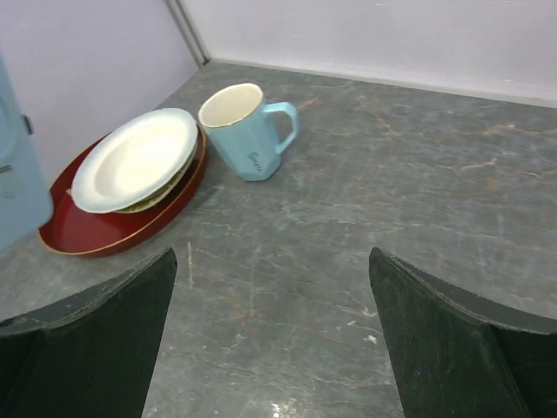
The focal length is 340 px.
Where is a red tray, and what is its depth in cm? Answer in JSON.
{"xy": [113, 226], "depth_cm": 50.4}
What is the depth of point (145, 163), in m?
0.527
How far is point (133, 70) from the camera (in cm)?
72.7
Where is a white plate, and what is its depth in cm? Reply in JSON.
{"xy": [135, 157], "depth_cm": 54.2}
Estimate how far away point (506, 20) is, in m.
0.398
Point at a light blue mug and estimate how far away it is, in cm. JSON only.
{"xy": [248, 131], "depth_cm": 39.5}
